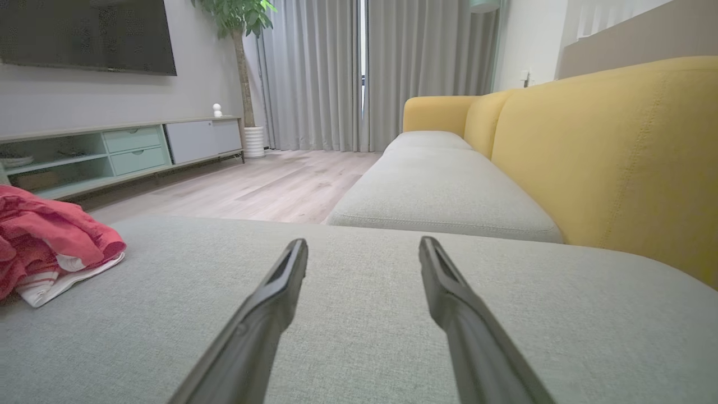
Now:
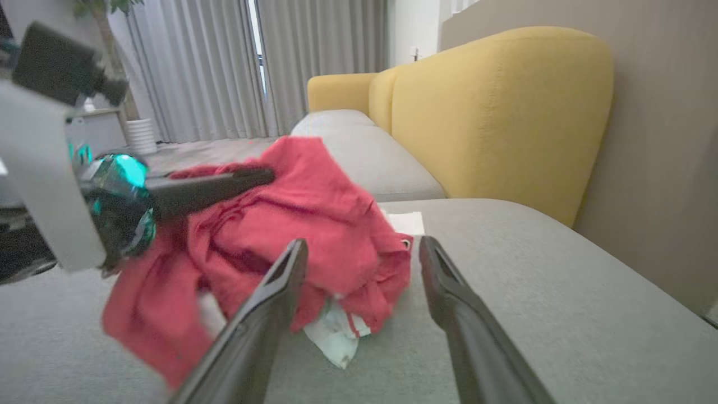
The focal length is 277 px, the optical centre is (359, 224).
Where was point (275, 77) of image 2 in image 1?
[374, 96]
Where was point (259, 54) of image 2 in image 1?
[363, 74]
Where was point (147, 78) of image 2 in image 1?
[265, 92]
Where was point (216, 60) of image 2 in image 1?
[324, 79]
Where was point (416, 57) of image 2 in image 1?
[527, 82]
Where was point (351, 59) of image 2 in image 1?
[452, 82]
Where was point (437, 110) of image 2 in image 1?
[561, 141]
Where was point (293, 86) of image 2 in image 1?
[390, 105]
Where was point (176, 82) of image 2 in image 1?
[288, 97]
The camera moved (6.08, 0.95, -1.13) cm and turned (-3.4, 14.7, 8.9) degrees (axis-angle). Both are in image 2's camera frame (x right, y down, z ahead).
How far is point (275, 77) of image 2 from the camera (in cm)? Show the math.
In image 1: (374, 96)
Lens distortion: small
Corrected for the turn = (374, 96) rotated by (3.4, -14.7, -8.9) degrees = (279, 76)
Parallax in x = 279 - 275 = 4 px, too small to triangulate
Depth ≈ 328.6 cm
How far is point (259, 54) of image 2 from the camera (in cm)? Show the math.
In image 1: (363, 74)
Lens distortion: small
Corrected for the turn = (363, 74) rotated by (3.4, -14.7, -8.9) degrees = (263, 52)
Parallax in x = 263 - 259 = 4 px, too small to triangulate
Depth ≈ 317.6 cm
